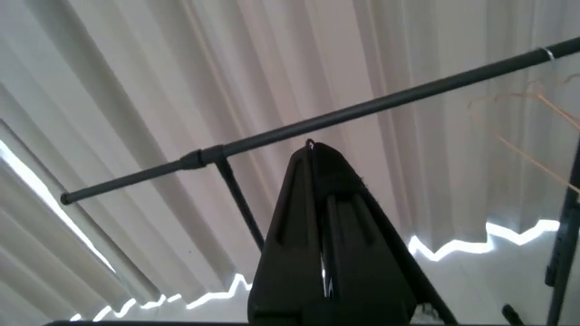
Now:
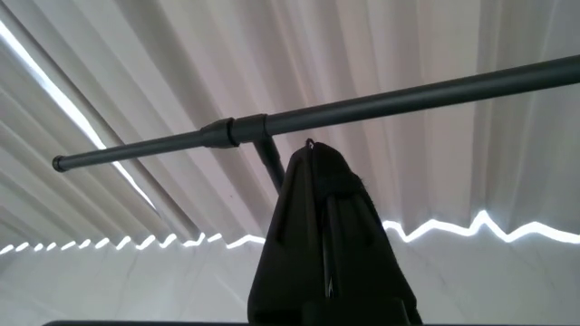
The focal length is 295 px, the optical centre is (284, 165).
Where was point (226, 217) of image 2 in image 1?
[184, 276]
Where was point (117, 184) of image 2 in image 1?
[72, 250]
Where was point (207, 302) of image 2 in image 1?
out of view
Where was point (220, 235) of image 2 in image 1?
[180, 296]
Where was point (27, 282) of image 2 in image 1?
out of view
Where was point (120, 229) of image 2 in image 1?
[70, 305]
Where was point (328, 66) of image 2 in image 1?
[266, 123]
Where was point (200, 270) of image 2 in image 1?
out of view
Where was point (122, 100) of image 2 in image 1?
[88, 163]
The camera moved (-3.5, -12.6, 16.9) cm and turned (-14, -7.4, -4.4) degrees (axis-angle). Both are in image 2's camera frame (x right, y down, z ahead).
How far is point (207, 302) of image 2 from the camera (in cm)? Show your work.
In image 1: out of view, so can't triangulate
Estimated depth ~ 146.9 cm
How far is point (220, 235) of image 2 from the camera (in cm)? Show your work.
In image 1: (180, 296)
Lens distortion: small
Without the rotation = (180, 296) rotated by (14, 7.4, 4.4) degrees = (221, 208)
Disparity in y = 208 - 235 = -27 px
Pixels from centre = 208 - 165 = 43 px
Depth = (focal length * move down - pixels from centre * move ahead) / disparity = (295 * (-12.6) - 43 * 16.9) / (-27) = (-3717 - 726.7) / (-27) = -4443.7 / (-27) = 164.6 cm
